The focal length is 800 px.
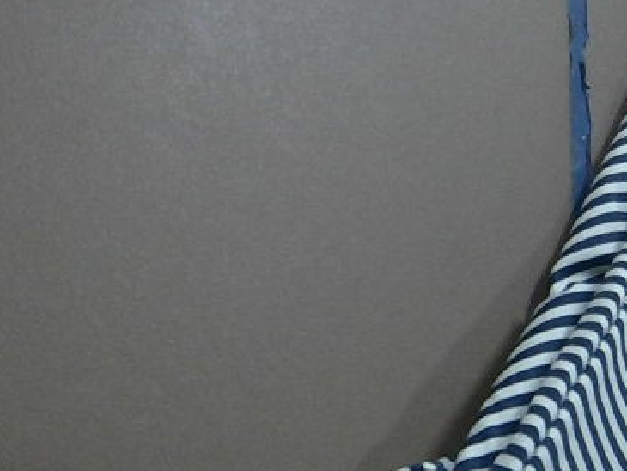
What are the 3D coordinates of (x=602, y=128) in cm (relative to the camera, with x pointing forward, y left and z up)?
(26.9, -9.4, 3.5)

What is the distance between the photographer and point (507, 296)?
231mm

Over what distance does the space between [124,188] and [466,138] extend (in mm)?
105

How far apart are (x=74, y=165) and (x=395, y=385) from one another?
9.6cm

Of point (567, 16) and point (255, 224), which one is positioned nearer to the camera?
point (255, 224)

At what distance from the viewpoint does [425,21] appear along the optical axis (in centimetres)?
23.8

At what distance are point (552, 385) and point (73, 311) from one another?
12.0 cm

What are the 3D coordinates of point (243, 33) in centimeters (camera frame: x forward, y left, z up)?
(20.4, 1.8, 5.1)

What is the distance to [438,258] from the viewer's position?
0.221 meters

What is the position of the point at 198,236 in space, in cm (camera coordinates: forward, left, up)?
(18.6, 2.7, 0.0)

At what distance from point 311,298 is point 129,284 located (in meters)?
0.047

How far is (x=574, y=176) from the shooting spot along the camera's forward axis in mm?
256

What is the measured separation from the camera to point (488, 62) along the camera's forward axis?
247mm

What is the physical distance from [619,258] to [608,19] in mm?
95

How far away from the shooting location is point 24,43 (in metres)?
0.175

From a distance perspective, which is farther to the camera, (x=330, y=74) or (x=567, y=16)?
(x=567, y=16)

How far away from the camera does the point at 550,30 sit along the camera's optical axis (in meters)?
0.264

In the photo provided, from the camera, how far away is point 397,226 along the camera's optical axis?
21.6 centimetres

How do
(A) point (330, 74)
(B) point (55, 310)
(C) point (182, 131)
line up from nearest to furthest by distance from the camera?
1. (B) point (55, 310)
2. (C) point (182, 131)
3. (A) point (330, 74)

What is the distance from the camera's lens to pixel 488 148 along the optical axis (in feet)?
0.787

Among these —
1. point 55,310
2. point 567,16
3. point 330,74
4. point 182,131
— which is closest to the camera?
point 55,310

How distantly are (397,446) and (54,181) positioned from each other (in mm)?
105

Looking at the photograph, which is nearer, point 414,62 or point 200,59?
point 200,59
